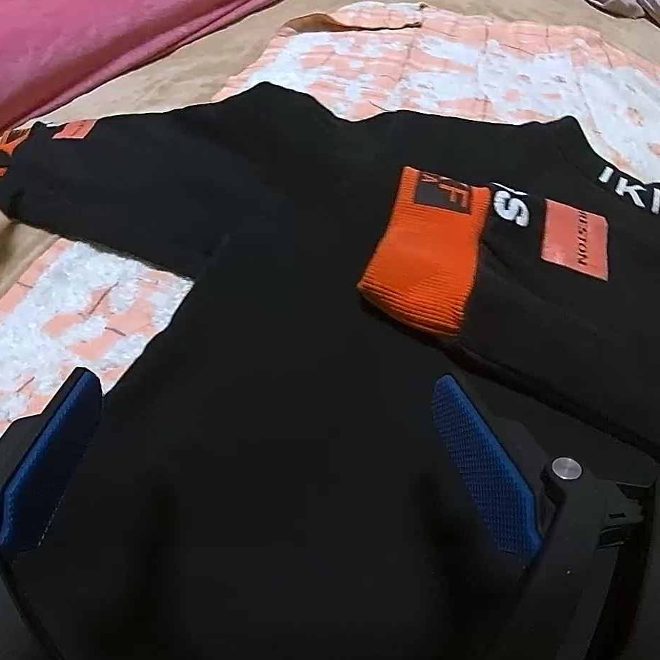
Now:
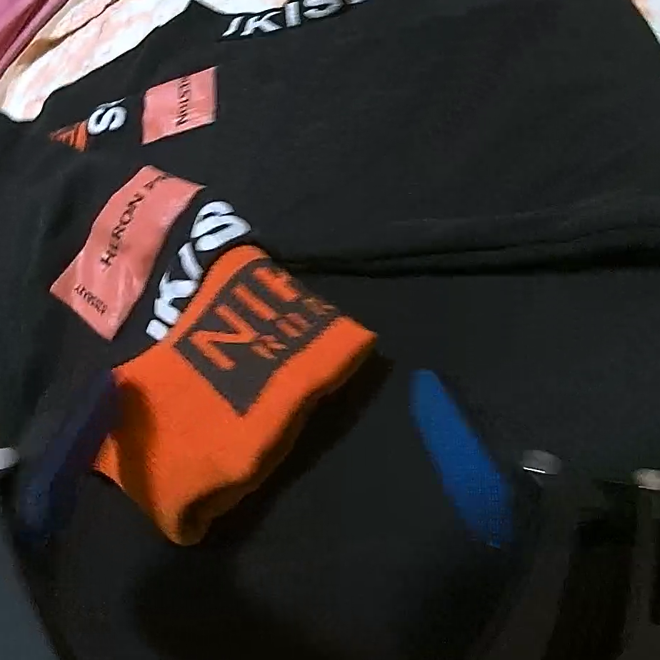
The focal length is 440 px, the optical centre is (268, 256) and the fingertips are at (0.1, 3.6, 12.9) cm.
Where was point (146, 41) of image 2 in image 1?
[524, 130]
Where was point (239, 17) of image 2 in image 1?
[609, 168]
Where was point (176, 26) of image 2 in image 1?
[557, 135]
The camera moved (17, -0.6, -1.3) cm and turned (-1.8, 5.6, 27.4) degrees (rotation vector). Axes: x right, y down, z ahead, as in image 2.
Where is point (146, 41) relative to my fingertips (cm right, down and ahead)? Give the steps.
In image 1: (524, 130)
Lens distortion: too large to triangulate
Depth by eye ~ 26.8 cm
Right of the camera ~ -8.4 cm
Down from the camera ~ -14.7 cm
Offset = (right, down, depth) - fingertips = (-8.4, -14.7, 26.8) - (0.1, 3.6, 12.9) = (-8.5, -18.3, 13.9) cm
If I closed now, would that point be between the fingertips? no
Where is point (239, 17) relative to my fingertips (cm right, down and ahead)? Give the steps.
In image 1: (609, 168)
Lens distortion: too large to triangulate
Depth by eye ~ 25.1 cm
Right of the camera ~ -1.8 cm
Down from the camera ~ -15.3 cm
Offset = (right, down, depth) - fingertips = (-1.8, -15.3, 25.1) - (0.1, 3.6, 12.9) = (-1.9, -18.9, 12.2) cm
If I closed now, would that point be between the fingertips? no
